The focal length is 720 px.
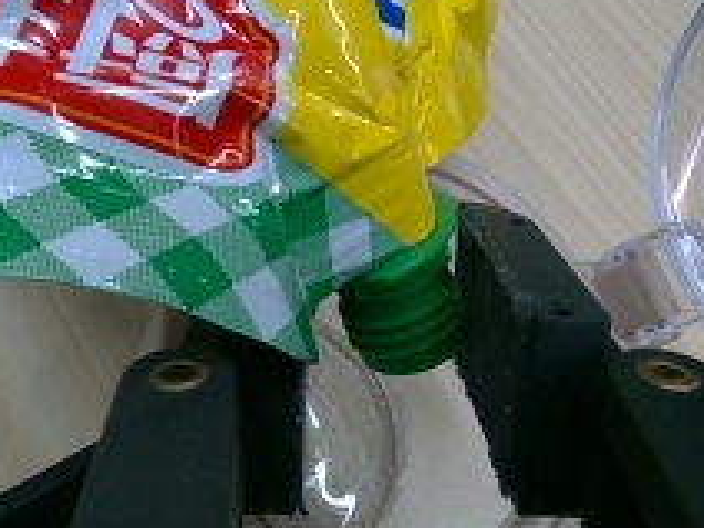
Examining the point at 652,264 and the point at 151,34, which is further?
the point at 652,264

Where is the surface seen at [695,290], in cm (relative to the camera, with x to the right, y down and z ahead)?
(5.8, 0.4, 12.6)

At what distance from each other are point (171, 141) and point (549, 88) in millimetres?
243

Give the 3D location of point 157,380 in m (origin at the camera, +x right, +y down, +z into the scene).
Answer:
(-0.019, 0.011, 0.070)

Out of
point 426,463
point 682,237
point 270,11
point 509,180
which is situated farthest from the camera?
point 509,180

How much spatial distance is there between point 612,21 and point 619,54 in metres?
0.018

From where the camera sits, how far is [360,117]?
8.5 centimetres

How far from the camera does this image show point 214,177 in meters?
0.077

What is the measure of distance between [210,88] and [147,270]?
0.020 metres

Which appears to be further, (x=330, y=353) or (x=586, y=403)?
(x=330, y=353)

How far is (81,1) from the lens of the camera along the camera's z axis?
0.221 feet

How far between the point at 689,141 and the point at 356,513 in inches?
5.07

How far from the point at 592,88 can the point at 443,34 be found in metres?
0.213

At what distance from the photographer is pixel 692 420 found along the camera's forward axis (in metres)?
0.067

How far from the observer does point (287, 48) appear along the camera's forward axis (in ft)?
0.217

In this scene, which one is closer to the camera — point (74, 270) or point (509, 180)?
point (74, 270)

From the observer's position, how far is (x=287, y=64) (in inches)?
2.79

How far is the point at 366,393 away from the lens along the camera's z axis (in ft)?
0.698

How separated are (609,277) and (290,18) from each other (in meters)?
0.090

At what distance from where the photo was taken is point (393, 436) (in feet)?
0.693

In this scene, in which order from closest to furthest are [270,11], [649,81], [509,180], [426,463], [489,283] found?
[270,11] < [489,283] < [426,463] < [509,180] < [649,81]

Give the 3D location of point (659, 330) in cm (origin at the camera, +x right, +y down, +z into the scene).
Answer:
(5.5, 1.2, 13.3)

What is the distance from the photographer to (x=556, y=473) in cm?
8.1
